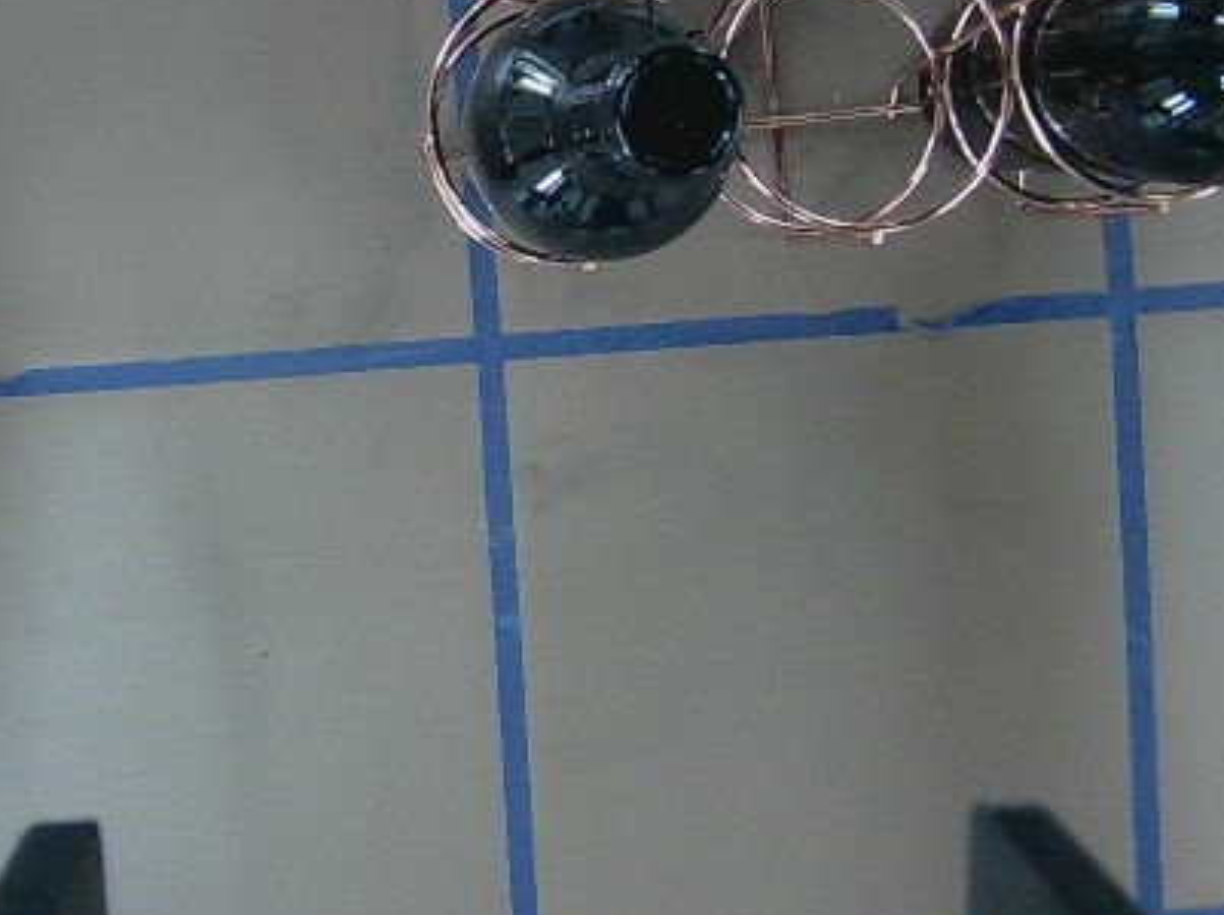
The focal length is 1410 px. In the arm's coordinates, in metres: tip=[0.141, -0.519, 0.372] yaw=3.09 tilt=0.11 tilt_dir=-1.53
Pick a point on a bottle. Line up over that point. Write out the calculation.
Bottle: pixel (602, 111)
Going straight down, the gripper lands at: (470, 498)
Error right in the picture ≈ 0.024 m
Error up in the picture ≈ 0.103 m
Picture right, in the arm's axes = (cos(yaw), sin(yaw)) = (cos(3.09), sin(3.09)) = (-0.999, 0.052)
Picture up, in the arm's axes = (-sin(yaw), cos(yaw)) = (-0.052, -0.999)
Move = error right × picture right + error up × picture up = 0.024 × (-0.999, 0.052) + 0.103 × (-0.052, -0.999) = (-0.029, -0.102) m
New position = tip + move = (0.141, -0.519) + (-0.029, -0.102) = (0.112, -0.621) m
Distance to move = √((-0.029)² + (-0.102)²) = 0.106 m
Already lined up (within 0.02 m)? 0.106 ≥ 0.02, so no
